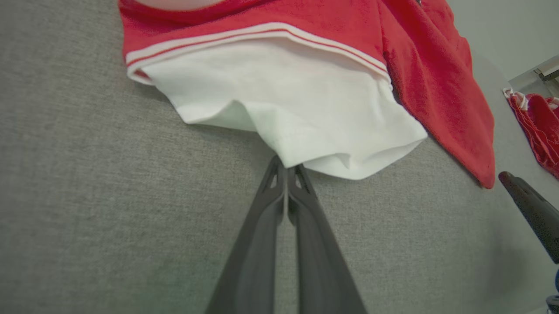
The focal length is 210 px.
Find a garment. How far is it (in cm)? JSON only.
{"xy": [377, 34], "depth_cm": 15.1}
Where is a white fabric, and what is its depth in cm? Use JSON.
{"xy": [270, 86], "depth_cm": 12.2}
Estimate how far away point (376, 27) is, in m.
0.152
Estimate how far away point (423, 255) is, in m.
0.155
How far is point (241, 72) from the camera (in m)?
0.115
